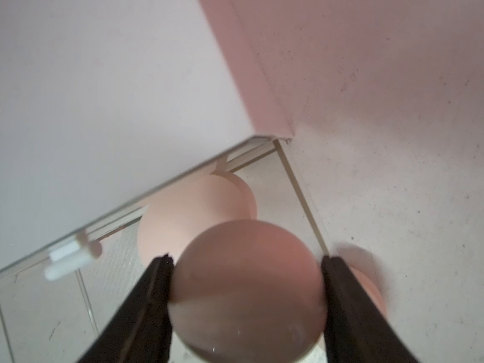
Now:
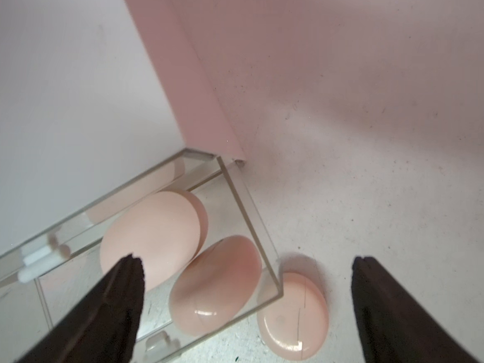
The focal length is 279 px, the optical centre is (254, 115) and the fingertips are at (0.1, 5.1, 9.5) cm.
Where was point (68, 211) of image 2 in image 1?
[97, 211]
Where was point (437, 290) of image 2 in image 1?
out of view
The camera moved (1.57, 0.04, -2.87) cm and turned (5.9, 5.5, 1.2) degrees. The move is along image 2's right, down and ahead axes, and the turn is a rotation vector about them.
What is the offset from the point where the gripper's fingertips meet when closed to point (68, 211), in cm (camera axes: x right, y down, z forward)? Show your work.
Match in image 1: (97, 211)
Lens distortion: small
Without the rotation = (97, 211) rotated by (-5.9, -5.5, -1.2) degrees = (54, 256)
Shift in y = 256 − 211 = 45 px
Pixels from centre = 256 − 115 = 141 px
Depth = (focal length × move down − pixels from centre × move ahead) ÷ shift = (279 × 0.04 − 141 × (-2.87)) ÷ 45 = (11.16 − (-404.67)) ÷ 45 = 415.83 ÷ 45 = 9.2 cm
Right of the camera ≈ -6.2 cm
Down from the camera ≈ 3.0 cm
From the fingertips = (right, down, depth) − fingertips = (-6.2, 3.0, 9.2) − (0.1, 5.1, 9.5) = (-6.3, -2.1, -0.3) cm
Is that point where the fingertips would close? no
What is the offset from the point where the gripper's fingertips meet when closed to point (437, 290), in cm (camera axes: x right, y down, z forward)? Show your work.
Match in image 1: out of view, so can't triangulate
Depth by eye ≈ 19.7 cm
Right of the camera ≈ 13.1 cm
Down from the camera ≈ 11.6 cm
From the fingertips = (right, down, depth) − fingertips = (13.1, 11.6, 19.7) − (0.1, 5.1, 9.5) = (13.0, 6.5, 10.2) cm
Is that point where the fingertips would close? no
